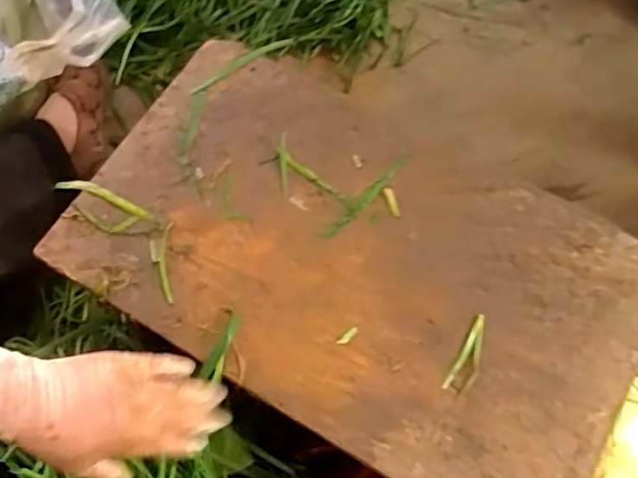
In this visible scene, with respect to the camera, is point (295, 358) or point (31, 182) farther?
point (31, 182)

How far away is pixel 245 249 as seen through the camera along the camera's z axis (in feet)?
1.715

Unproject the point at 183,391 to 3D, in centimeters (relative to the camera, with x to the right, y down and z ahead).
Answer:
(-10.7, 12.1, 45.5)

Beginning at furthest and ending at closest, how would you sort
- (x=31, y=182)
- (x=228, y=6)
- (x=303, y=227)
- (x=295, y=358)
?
(x=228, y=6) > (x=31, y=182) > (x=303, y=227) > (x=295, y=358)

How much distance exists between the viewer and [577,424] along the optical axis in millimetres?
491

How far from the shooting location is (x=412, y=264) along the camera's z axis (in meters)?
0.534

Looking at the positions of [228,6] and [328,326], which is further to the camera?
[228,6]

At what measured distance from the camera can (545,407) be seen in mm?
495

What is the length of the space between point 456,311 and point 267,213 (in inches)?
7.24

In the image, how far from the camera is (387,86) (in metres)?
1.064

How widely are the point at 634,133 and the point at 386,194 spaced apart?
2.375 ft

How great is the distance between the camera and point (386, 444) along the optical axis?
1.541ft

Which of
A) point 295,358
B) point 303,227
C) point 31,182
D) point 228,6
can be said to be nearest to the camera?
point 295,358

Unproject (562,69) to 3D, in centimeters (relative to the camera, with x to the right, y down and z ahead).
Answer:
(42.6, -29.7, 114.2)

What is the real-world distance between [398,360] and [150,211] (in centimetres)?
25.2

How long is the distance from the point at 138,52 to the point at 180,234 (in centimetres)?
57.4

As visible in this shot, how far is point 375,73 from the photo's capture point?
3.494 ft

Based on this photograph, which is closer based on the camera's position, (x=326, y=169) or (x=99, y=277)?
(x=99, y=277)

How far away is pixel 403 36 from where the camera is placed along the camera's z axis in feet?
3.672

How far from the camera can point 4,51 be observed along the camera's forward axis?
60.0 cm

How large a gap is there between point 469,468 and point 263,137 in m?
0.338

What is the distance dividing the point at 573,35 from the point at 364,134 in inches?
30.75

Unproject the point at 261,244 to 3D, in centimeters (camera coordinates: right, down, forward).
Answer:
(-5.1, 0.5, 52.5)
